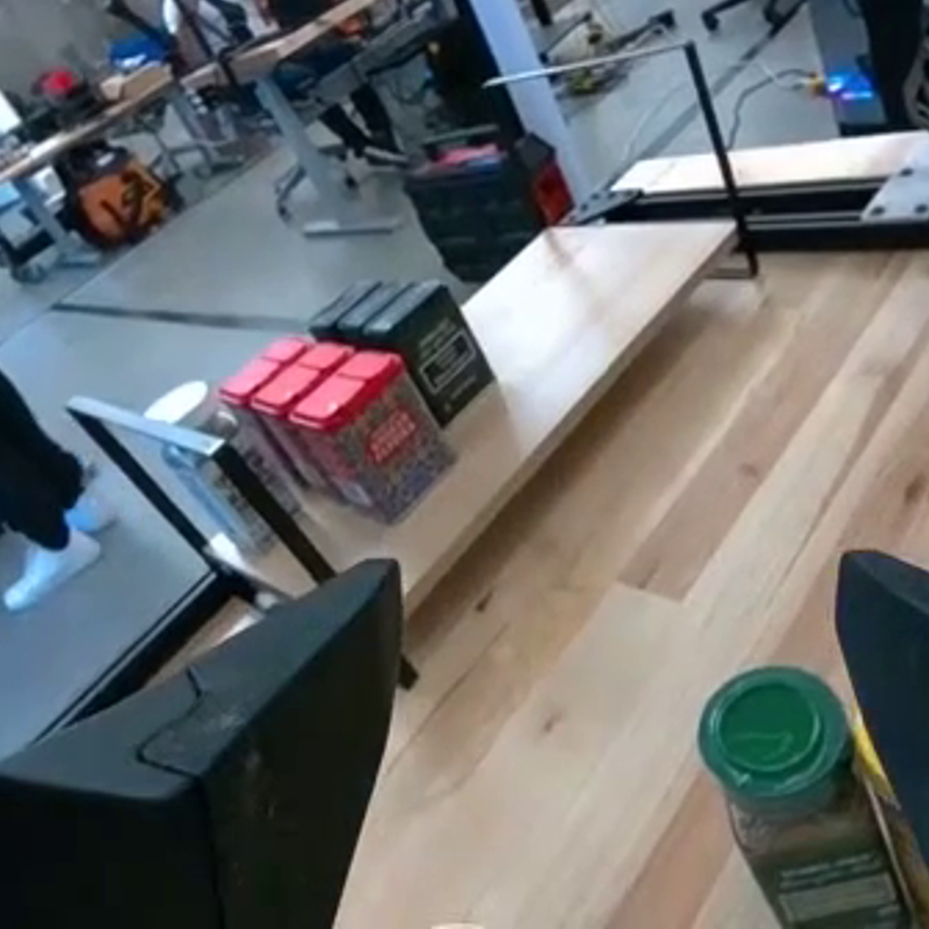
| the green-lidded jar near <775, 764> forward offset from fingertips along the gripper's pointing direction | 4.4 inches. |
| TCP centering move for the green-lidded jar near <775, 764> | 2.4 inches to the right; 4.7 inches down. |
